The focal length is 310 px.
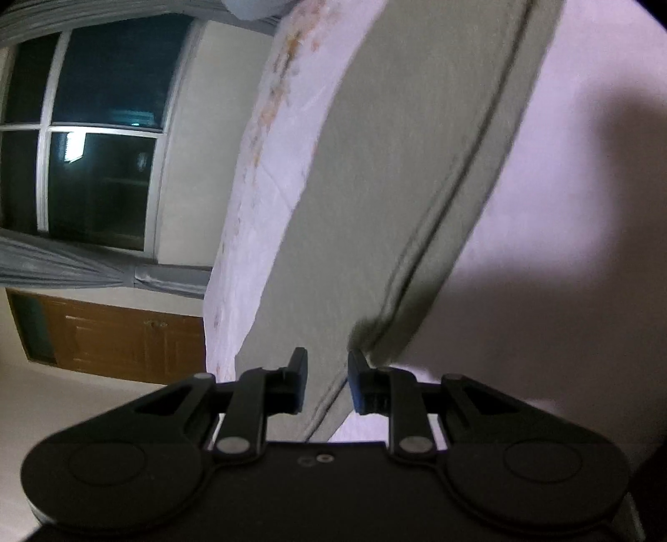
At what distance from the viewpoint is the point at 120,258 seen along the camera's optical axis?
68.54 inches

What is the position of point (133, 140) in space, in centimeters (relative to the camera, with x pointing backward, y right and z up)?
(-145.7, -118.6, 87.5)

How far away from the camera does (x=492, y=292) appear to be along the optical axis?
0.112 m

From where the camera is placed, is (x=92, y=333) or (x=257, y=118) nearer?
(x=257, y=118)

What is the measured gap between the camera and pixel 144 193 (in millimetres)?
1663

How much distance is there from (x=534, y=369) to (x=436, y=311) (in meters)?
0.057

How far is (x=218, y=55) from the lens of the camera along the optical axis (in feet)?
4.223

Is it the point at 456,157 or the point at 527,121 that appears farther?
the point at 456,157

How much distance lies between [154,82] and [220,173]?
2.441 ft

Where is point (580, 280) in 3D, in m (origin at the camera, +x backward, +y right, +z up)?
(-0.077, 0.082, 0.001)

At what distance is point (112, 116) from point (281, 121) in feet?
5.377

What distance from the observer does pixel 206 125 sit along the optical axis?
1.503 m

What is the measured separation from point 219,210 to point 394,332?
186.7 centimetres

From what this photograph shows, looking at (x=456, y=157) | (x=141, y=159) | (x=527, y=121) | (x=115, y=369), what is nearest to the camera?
(x=527, y=121)

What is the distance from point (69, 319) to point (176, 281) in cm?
113.9

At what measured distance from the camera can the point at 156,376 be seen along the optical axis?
238.8 cm

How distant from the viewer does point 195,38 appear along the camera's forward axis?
1190mm

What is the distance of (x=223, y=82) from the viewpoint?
138.8 centimetres

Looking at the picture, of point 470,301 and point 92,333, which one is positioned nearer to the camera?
point 470,301

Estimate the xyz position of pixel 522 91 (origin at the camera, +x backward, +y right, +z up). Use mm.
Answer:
(-91, 81, 81)

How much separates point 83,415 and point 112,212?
5.971 ft

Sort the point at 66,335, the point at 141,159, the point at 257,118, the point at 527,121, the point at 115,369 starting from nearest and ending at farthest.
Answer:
the point at 527,121 < the point at 257,118 < the point at 141,159 < the point at 66,335 < the point at 115,369

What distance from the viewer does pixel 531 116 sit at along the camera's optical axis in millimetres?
91
